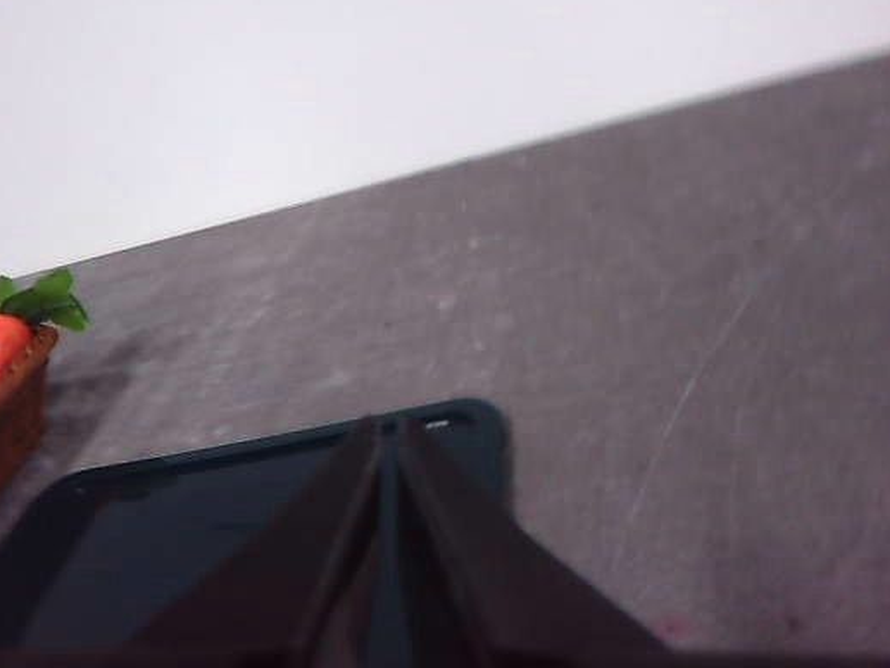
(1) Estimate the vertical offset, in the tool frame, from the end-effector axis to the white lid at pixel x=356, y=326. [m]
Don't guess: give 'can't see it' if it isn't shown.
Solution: can't see it
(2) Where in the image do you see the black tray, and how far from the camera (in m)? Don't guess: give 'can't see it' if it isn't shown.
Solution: x=164, y=532, 0.381 meters
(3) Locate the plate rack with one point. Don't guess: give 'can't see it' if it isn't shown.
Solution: can't see it
